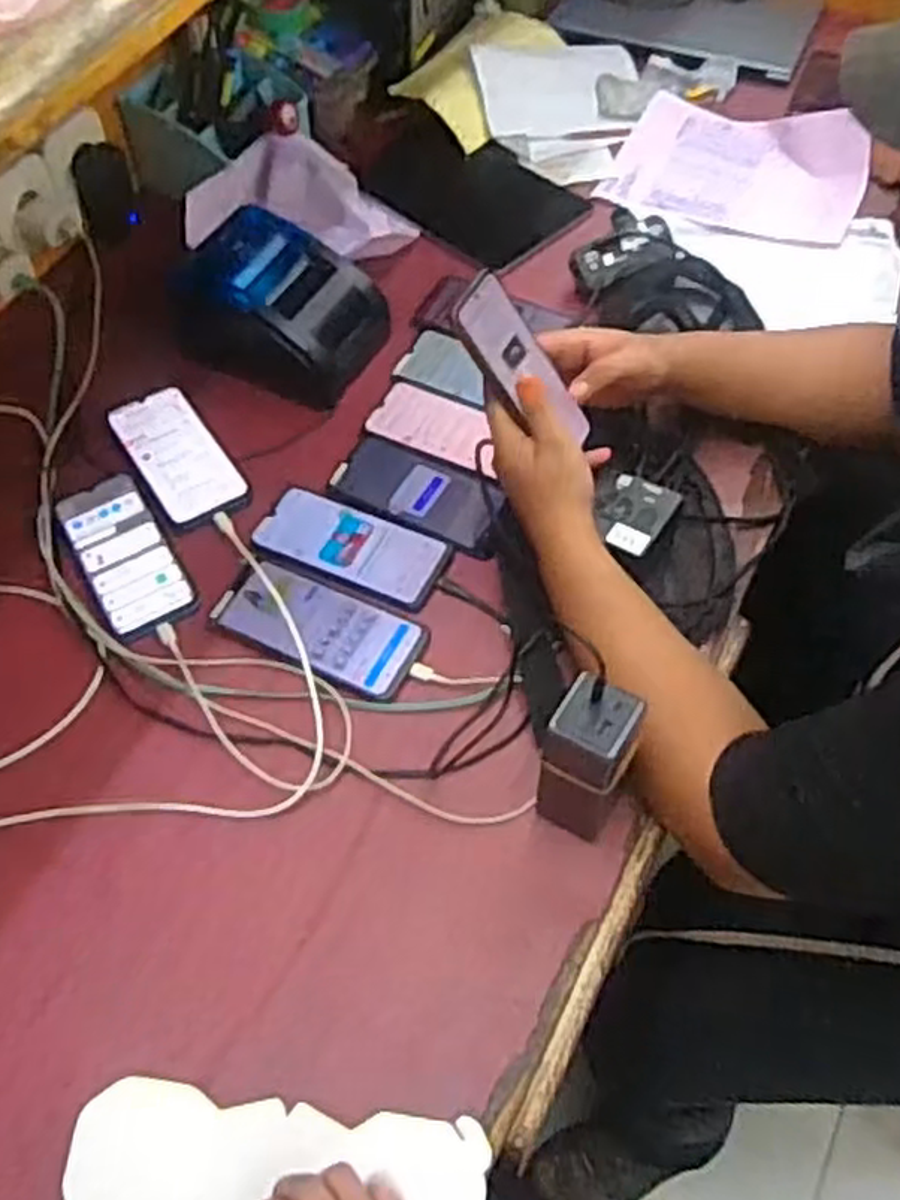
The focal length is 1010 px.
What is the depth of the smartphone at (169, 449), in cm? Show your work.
Opposite edges: (140, 397), (219, 513)
True size parallel to the image plane ≈ 12.6 cm
Size in pixels = √((219 − 140)² + (513 − 397)²) = 140 px
Distance = focal length × true size ÷ size in pixels = 1010 × 12.6 ÷ 140 = 90.9 cm
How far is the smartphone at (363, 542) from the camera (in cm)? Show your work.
Opposite edges: (269, 514), (437, 581)
True size parallel to the image plane ≈ 15.3 cm
Size in pixels = √((437 − 269)² + (581 − 514)²) = 181 px
Distance = focal length × true size ÷ size in pixels = 1010 × 15.3 ÷ 181 = 85.4 cm
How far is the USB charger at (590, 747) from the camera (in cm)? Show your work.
Opposite edges: (610, 684), (556, 826)
True size parallel to the image plane ≈ 10.0 cm
Size in pixels = √((610 − 556)² + (826 − 684)²) = 152 px
Distance = focal length × true size ÷ size in pixels = 1010 × 10.0 ÷ 152 = 66.4 cm
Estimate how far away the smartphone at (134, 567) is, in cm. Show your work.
Opposite edges: (90, 488), (157, 629)
True size parallel to the image plane ≈ 13.2 cm
Size in pixels = √((157 − 90)² + (629 − 488)²) = 156 px
Distance = focal length × true size ÷ size in pixels = 1010 × 13.2 ÷ 156 = 85.5 cm
